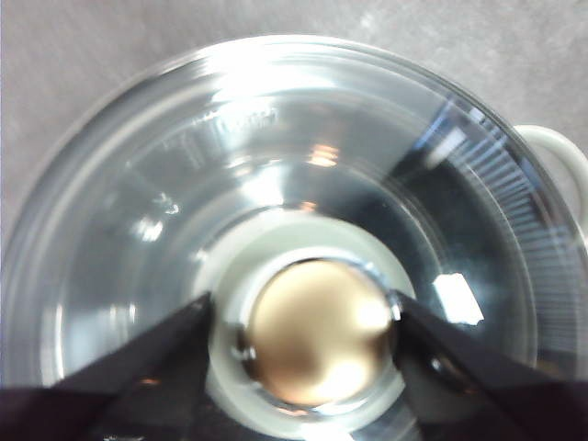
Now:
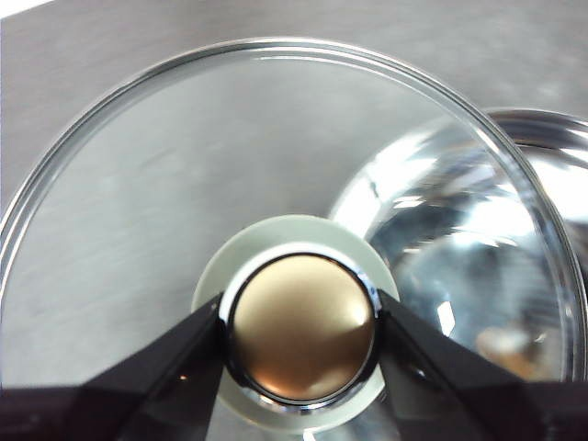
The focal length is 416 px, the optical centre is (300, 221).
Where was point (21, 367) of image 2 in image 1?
out of view
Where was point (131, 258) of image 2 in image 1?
out of view
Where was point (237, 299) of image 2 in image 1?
moved
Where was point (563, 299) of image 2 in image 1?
hidden
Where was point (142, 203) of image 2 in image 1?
out of view
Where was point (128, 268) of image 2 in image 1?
out of view
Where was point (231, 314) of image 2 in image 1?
moved
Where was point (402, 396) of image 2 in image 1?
on the gripper
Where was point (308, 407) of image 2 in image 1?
moved
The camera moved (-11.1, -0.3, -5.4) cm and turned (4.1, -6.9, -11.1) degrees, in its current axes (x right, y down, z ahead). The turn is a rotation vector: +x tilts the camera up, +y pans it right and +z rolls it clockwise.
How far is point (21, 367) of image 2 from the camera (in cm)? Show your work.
Same point in image 1: out of view, so can't triangulate
Depth ~ 34.9 cm
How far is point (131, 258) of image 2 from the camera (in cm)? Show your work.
Same point in image 1: out of view, so can't triangulate
Depth ~ 36.7 cm
